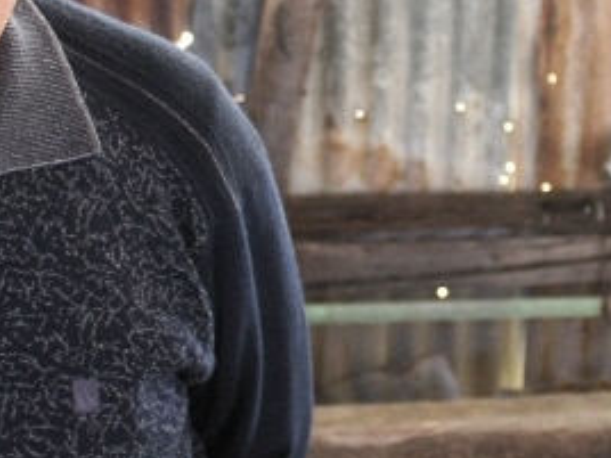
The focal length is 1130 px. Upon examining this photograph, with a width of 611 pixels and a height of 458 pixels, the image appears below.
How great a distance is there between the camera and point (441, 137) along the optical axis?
183 inches

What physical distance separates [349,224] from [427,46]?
0.79 m

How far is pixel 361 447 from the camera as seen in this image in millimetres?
3122

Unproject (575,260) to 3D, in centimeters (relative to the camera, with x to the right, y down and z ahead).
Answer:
(115, 13, 490)

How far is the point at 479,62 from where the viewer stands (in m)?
4.59

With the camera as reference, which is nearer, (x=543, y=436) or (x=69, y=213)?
(x=69, y=213)

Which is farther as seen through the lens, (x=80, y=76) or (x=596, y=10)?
(x=596, y=10)

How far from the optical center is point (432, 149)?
15.3 feet

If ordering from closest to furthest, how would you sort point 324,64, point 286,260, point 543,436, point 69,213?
point 69,213 < point 286,260 < point 543,436 < point 324,64

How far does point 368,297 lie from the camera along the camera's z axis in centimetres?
475

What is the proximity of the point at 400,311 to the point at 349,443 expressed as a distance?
5.39 feet

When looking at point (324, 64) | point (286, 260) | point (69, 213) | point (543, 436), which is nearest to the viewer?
point (69, 213)

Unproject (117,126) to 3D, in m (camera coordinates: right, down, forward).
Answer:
(-0.23, -0.13, 1.39)

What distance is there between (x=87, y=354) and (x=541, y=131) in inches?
145

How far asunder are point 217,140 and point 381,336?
349cm

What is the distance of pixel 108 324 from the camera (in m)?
1.33

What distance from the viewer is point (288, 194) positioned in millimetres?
4547

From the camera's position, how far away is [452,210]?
4719 millimetres

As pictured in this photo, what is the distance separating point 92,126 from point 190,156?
133 mm

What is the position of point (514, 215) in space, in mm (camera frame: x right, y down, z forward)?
(874, -63, 4786)

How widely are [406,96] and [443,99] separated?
0.51 feet

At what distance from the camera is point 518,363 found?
503 cm

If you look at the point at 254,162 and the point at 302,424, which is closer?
the point at 254,162
